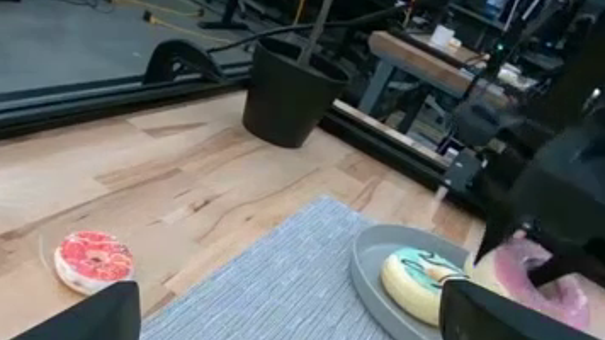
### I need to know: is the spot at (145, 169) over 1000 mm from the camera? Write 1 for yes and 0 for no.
0

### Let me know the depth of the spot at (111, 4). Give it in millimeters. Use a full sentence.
The distance between the lens and the spot at (111, 4) is 4366 mm.

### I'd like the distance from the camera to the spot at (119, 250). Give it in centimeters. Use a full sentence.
The distance from the camera to the spot at (119, 250) is 35.2 cm.

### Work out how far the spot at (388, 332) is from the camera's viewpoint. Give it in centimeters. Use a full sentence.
In camera coordinates, the spot at (388, 332) has a depth of 41.9 cm.

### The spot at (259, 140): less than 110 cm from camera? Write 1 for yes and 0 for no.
1

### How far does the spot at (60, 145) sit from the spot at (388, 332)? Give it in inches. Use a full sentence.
The spot at (388, 332) and the spot at (60, 145) are 12.6 in apart.

